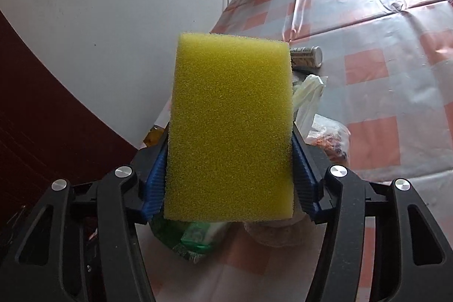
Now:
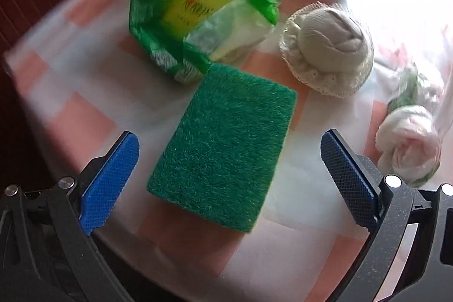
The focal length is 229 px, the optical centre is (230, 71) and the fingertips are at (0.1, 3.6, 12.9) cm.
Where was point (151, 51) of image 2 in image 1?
[171, 247]
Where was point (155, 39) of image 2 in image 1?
[170, 239]
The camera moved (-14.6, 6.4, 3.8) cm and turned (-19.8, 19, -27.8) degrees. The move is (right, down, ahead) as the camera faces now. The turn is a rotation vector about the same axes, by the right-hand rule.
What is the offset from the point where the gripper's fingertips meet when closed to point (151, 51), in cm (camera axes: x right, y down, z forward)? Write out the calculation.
Same point in image 1: (171, 247)
Lens distortion: too large to triangulate
Depth by eye ~ 16.3 cm
Right of the camera ~ -5.8 cm
Down from the camera ~ -1.5 cm
From the fingertips = (right, down, depth) - fingertips = (-5.8, -1.5, 16.3) - (0.1, 3.6, 12.9) = (-5.9, -5.1, 3.4) cm
Would closing now pinch that exact spot? no
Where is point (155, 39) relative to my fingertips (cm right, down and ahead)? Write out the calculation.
Same point in image 1: (170, 239)
Lens distortion: too large to triangulate
Depth by eye ~ 17.0 cm
Right of the camera ~ -5.8 cm
Down from the camera ~ -2.5 cm
From the fingertips = (right, down, depth) - fingertips = (-5.8, -2.5, 17.0) - (0.1, 3.6, 12.9) = (-5.9, -6.1, 4.1) cm
Would closing now pinch that exact spot? no
